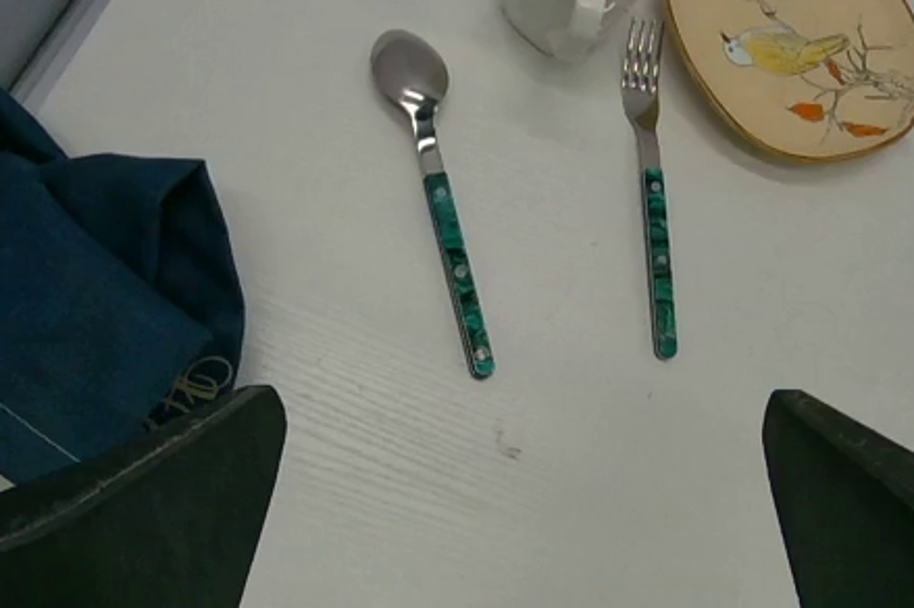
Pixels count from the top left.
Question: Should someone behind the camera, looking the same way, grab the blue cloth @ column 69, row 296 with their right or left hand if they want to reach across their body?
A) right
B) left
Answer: A)

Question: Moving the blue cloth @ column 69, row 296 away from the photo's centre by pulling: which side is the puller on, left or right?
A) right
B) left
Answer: B)

